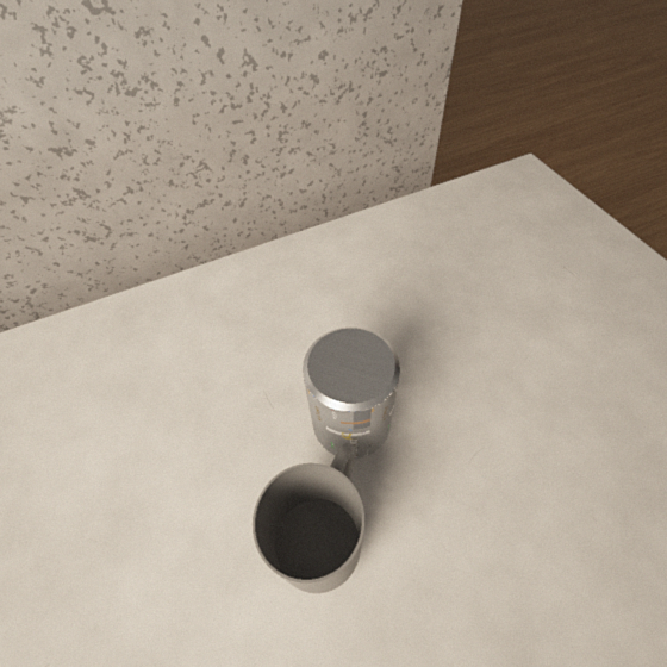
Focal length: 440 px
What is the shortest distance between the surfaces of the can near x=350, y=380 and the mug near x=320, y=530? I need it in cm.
~0.6 centimetres.
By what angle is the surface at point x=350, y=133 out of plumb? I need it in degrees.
~0 deg.
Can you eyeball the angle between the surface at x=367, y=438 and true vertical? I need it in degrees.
~0 deg.
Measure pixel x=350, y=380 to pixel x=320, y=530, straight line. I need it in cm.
~13.7 centimetres.
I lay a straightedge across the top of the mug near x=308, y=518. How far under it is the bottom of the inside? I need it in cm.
~8.9 centimetres.
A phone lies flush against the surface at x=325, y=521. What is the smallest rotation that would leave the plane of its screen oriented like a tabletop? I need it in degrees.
~0 deg.
